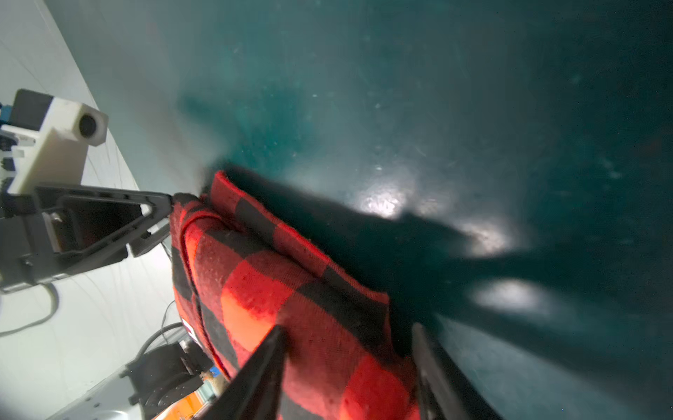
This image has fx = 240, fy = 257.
Which would the camera see as farther away: the point at (110, 47) or the point at (468, 206)? Answer in a sentence.
=> Of the point at (110, 47) and the point at (468, 206), the one farther from the camera is the point at (110, 47).
Out of the point at (205, 117) and the point at (274, 364), which one is the farther away? Answer in a sentence.
=> Ranking the point at (205, 117) and the point at (274, 364) by depth, the farther comes out as the point at (205, 117).
Could you estimate how far the point at (221, 198) is from the camera? Answer in a sentence.
=> In this image, the depth of the point at (221, 198) is roughly 16.5 cm.
How far does the camera sit from the point at (73, 210)? Answer in a sentence.
=> From the lens, the point at (73, 210) is about 17.3 cm away.
Quick one: depth of the point at (604, 307)? Answer in a sentence.
=> The distance between the lens and the point at (604, 307) is 6.1 cm.
